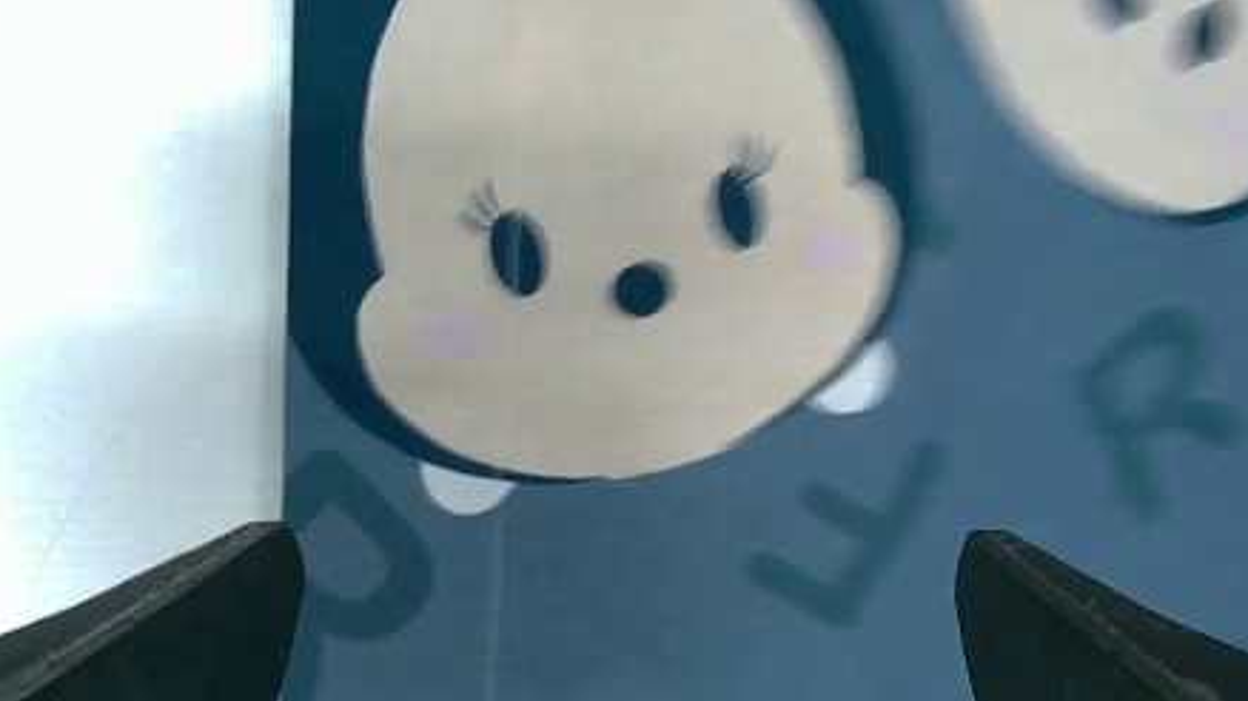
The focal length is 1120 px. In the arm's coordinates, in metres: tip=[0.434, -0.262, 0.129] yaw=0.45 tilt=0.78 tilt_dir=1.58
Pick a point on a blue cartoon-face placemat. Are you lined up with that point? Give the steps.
Blue cartoon-face placemat: pixel (861, 141)
Where the gripper would land if it went straight down: (448, 407)
Offset right in the picture ~ 0.105 m
Offset up in the picture ~ 0.061 m
Picture right, in the arm's axes = (cos(yaw), sin(yaw)) = (cos(0.45), sin(0.45)) = (0.900, 0.435)
Picture up, in the arm's axes = (-sin(yaw), cos(yaw)) = (-0.435, 0.900)
Move = offset right * picture right + offset up * picture up = 0.105 * (0.900, 0.435) + 0.061 * (-0.435, 0.900) = (0.068, 0.101) m
Target = tip + move = (0.434, -0.262) + (0.068, 0.101) = (0.502, -0.161) m
Length of the move = sqrt(0.068**2 + 0.101**2) = 0.122 m
Lined up (within 0.02 m)? 0.122 >= 0.02, so no
